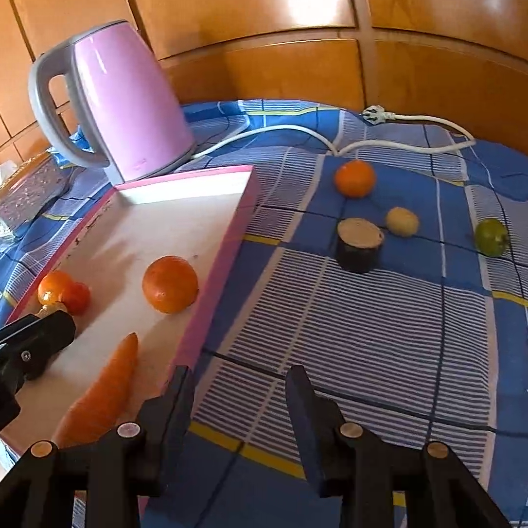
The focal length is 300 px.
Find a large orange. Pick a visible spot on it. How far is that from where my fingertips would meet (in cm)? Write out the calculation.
Where the fingertips would meet: at (241, 375), depth ≈ 12.9 cm
Large orange: at (171, 288), depth ≈ 19.2 cm
Forward = object depth − fingertip depth = 19.2 − 12.9 = 6.3 cm
Right of the fingertips ≈ -4.5 cm
Down from the fingertips ≈ -3.9 cm
Total distance = √(forward² + right² + down²) = √(6.3² + (-4.5)² + (-3.9)²) = 8.7 cm
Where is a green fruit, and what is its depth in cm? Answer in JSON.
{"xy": [492, 240], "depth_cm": 17.6}
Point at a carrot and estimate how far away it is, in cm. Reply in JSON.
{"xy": [93, 415], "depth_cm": 13.6}
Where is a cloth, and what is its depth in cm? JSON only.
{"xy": [400, 343], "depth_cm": 16.5}
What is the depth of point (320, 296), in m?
0.201
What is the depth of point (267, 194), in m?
0.296
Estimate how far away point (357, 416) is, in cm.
14.1
